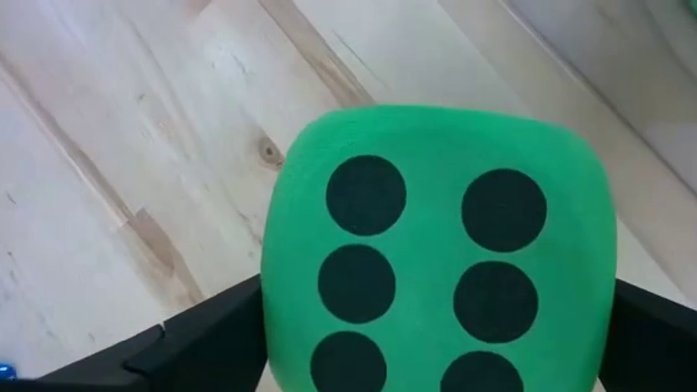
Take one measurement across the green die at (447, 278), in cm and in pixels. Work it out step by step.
Actual size ≈ 7.4 cm
Opposite edges: (262, 278), (613, 278)
Size in the image = 613 - 262 = 351 px
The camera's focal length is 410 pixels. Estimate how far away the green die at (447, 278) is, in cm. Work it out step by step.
Depth = focal length × actual size / size in the image = 410 × 7.4 / 351 = 8.6 cm
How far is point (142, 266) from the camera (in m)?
0.182
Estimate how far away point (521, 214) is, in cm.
8.2
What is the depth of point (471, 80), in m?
0.162
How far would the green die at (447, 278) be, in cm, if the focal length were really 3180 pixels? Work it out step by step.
Depth = focal length × actual size / size in the image = 3180 × 7.4 / 351 = 67.0 cm
